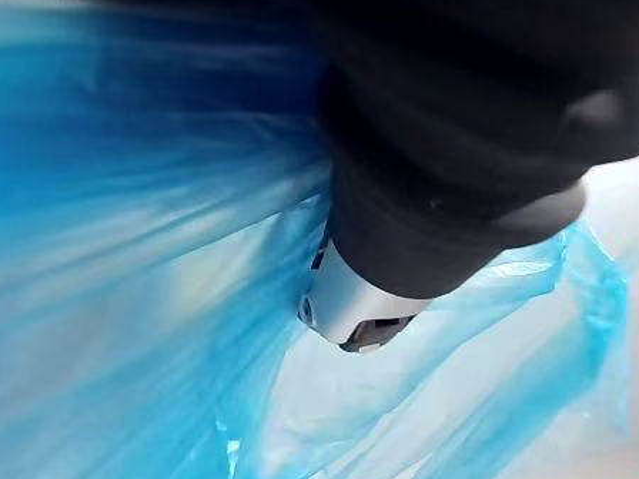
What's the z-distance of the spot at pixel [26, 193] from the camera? 123 millimeters.
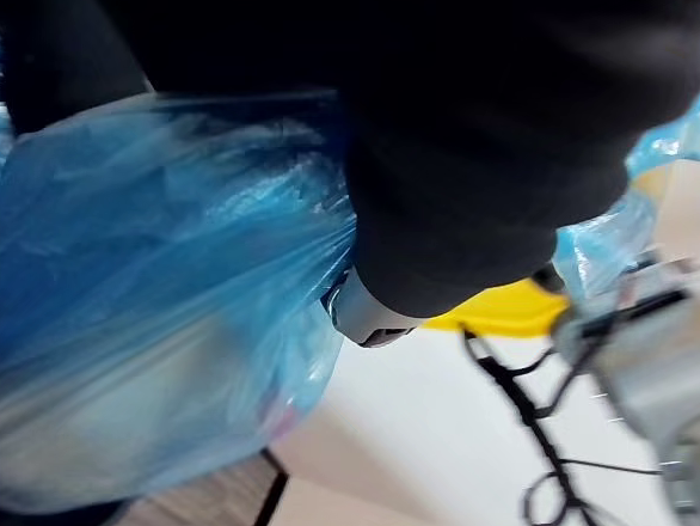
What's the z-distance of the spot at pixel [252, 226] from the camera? 93 millimeters.
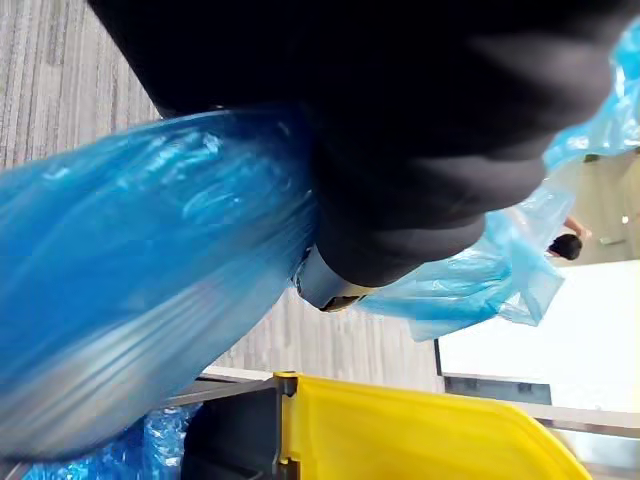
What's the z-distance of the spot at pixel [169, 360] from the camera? 98 millimeters.
